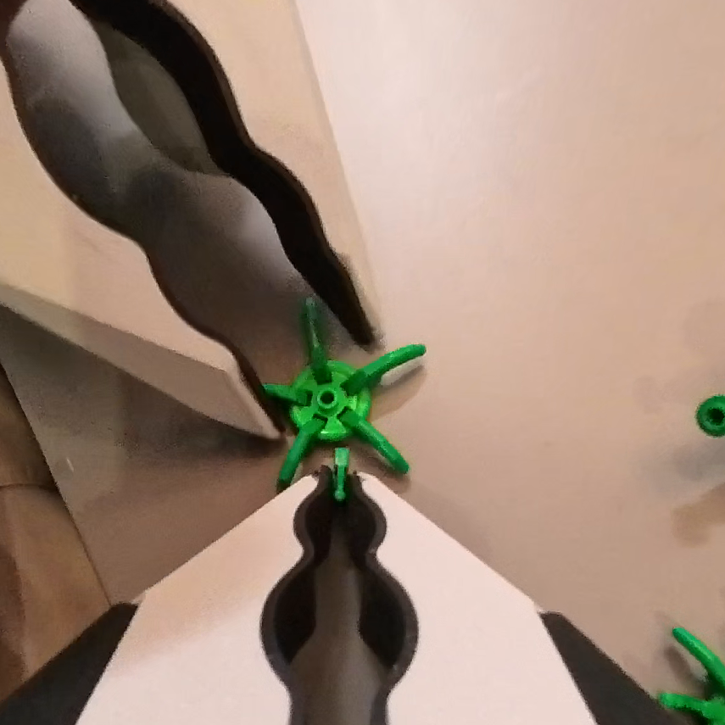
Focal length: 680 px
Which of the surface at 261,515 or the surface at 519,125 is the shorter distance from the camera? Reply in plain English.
From the camera's viewpoint, the closer of the surface at 261,515 and the surface at 519,125 is the surface at 261,515.
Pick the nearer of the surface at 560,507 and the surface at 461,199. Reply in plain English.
Looking at the surface at 560,507 and the surface at 461,199, the camera sits closer to the surface at 560,507.
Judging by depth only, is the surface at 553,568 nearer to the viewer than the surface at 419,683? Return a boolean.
False
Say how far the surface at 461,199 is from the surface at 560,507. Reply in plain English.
The surface at 461,199 and the surface at 560,507 are 0.076 metres apart.
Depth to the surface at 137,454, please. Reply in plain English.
The z-distance from the camera to the surface at 137,454 is 0.162 metres.
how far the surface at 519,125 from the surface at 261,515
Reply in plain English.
The estimated distance from the surface at 261,515 to the surface at 519,125 is 0.117 metres.
